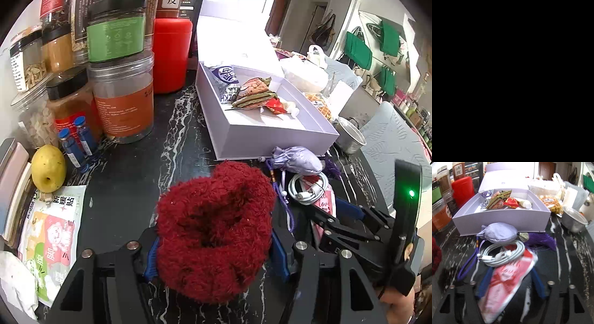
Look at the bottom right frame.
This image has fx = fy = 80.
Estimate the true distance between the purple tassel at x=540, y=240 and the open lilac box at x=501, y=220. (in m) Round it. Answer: 0.09 m.
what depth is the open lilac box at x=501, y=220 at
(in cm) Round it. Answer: 15 cm.
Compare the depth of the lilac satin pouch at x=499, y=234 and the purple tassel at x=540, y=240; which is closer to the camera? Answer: The lilac satin pouch.
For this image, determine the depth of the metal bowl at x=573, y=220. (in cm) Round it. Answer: 15 cm.
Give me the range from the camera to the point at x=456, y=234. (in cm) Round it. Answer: 18 cm.
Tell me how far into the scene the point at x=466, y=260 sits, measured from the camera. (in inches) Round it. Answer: 5 in.
